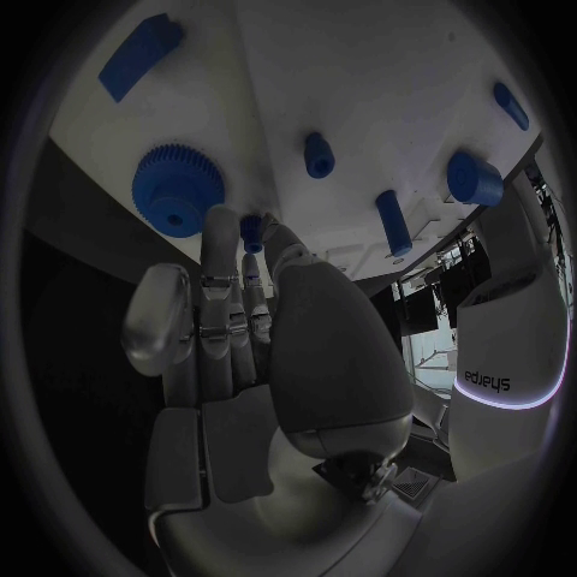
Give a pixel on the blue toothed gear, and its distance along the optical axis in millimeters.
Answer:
(178, 189), 71 millimeters

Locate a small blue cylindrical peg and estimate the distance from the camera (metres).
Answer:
(251, 231), 0.127 metres

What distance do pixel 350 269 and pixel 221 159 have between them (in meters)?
0.24

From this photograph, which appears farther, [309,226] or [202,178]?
[309,226]

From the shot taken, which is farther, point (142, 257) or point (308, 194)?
point (142, 257)

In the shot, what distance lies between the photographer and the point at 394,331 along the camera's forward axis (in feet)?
4.26

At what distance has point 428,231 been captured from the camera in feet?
0.46

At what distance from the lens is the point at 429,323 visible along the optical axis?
3.424 feet

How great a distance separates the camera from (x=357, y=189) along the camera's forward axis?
97 millimetres

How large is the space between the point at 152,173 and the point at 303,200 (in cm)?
9.6

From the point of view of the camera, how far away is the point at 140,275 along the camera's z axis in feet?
0.60

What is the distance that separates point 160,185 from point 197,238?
73mm

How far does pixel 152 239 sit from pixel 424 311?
5.549 feet

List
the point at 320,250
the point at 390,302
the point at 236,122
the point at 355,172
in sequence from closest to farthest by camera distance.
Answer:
the point at 236,122 → the point at 355,172 → the point at 320,250 → the point at 390,302

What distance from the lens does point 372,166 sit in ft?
0.26

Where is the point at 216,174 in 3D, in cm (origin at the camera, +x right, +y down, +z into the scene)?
(-4.1, -5.3, 8.3)

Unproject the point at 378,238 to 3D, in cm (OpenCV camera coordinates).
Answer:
(12.4, -5.1, 19.2)

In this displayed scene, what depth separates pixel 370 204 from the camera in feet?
0.37

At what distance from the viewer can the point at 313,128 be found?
6.0cm
